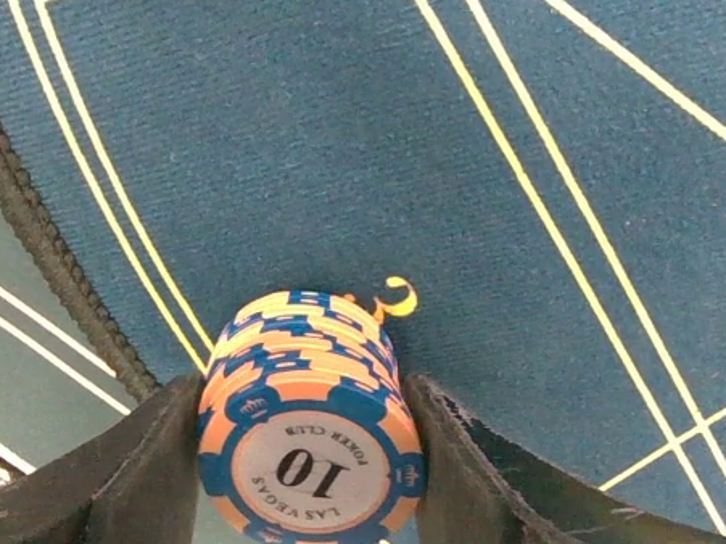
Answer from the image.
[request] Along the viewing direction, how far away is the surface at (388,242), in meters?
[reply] I'd estimate 0.143 m.
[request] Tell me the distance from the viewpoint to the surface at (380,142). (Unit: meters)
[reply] Estimated at 0.134 m.
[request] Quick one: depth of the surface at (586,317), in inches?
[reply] 5.9 in, roughly.
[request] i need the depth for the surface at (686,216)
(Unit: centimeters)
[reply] Around 13.9 cm.
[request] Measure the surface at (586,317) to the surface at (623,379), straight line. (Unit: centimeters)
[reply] Best guess: 1.8 cm.
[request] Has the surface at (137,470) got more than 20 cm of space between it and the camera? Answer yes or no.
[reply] No.
